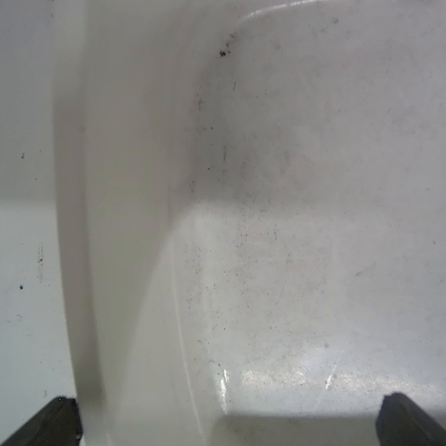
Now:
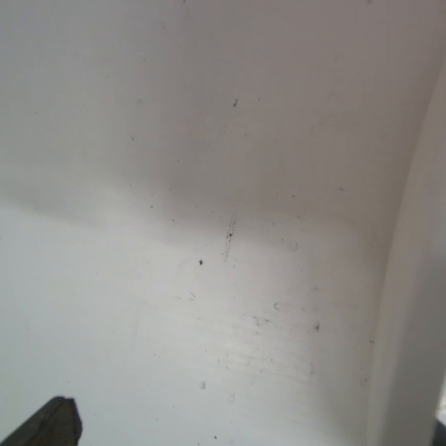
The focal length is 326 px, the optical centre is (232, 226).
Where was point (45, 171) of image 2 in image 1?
out of view
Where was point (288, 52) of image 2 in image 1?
[53, 114]
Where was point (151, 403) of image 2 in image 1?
[3, 422]
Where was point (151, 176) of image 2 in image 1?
out of view
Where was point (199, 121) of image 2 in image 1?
out of view
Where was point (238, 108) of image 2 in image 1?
[25, 160]
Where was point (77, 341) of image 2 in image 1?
out of view
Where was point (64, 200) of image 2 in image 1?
out of view
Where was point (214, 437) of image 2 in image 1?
hidden
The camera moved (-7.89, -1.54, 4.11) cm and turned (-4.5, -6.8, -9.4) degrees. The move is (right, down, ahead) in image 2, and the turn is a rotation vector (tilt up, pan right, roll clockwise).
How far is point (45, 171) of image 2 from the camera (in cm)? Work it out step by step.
Match in image 1: out of view, so can't triangulate
Estimated depth ≈ 14.7 cm
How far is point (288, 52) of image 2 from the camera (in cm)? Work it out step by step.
Match in image 1: (53, 114)
Lens distortion: small, but non-square pixels can throw off triangulation
Estimated depth ≈ 12.2 cm
